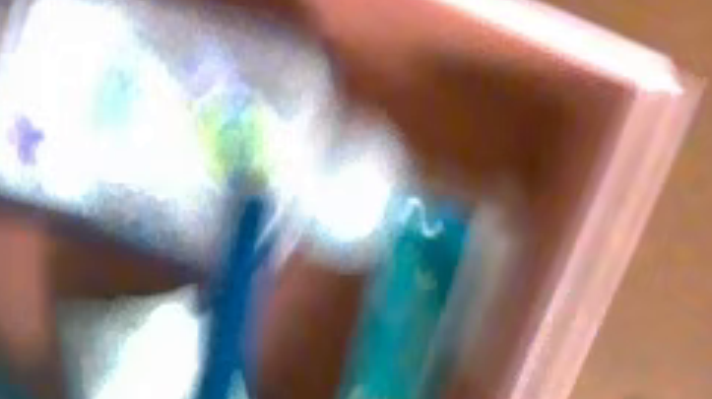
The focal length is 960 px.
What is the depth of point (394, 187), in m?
0.263
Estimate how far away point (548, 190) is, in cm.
26.5
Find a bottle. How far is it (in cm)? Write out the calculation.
Pixel: (131, 96)
Edge pixels: (134, 244), (207, 0)
Apparent size = sqrt((207 - 134)^2 + (244 - 0)^2) = 255 px
True size: about 6.9 cm
Distance = focal length * true size / apparent size = 960 * 6.9 / 255 = 26.0 cm
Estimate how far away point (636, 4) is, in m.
0.298
